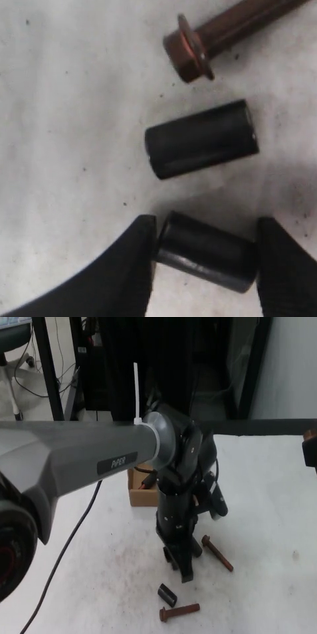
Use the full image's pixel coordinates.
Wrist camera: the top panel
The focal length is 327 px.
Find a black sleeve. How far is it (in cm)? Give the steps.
Position in the image: (207, 253)
Endpoints: (160, 234), (256, 270)
Size in the image = √((256 - 160)² + (270 - 234)²) = 103 px
Physical size ≈ 3.4 cm
Depth = focal length · physical size / size in the image = 327 · 3.4 / 103 = 10.8 cm
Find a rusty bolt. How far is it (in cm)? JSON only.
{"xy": [188, 48], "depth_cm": 9.1}
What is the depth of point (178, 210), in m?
0.122
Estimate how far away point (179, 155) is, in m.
0.101
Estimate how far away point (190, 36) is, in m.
0.089
